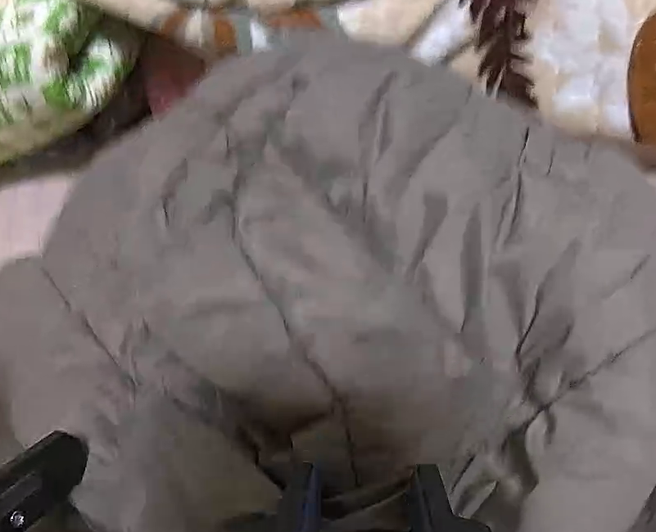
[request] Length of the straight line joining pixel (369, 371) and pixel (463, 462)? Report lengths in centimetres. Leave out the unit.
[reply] 3.5
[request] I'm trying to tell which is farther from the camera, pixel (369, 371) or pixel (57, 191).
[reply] pixel (57, 191)
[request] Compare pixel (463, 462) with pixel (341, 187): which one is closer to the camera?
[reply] pixel (463, 462)
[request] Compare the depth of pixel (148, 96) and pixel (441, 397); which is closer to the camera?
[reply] pixel (441, 397)
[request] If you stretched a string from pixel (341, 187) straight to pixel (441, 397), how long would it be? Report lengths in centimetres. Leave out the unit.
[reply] 8.0
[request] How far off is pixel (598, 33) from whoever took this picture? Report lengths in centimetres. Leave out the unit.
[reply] 27.8
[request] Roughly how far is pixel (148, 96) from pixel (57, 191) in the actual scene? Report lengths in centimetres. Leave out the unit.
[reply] 12.9
